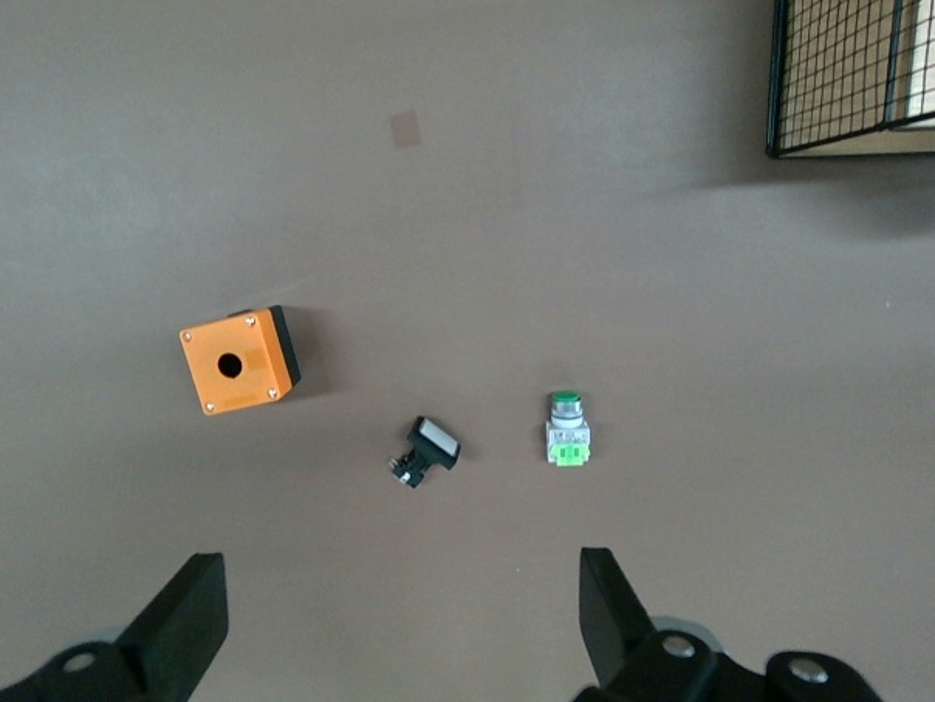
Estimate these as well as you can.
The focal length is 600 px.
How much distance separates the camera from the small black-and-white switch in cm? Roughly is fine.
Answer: Looks like 55 cm.
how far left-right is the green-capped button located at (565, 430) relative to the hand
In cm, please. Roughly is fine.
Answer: It's 12 cm to the right.
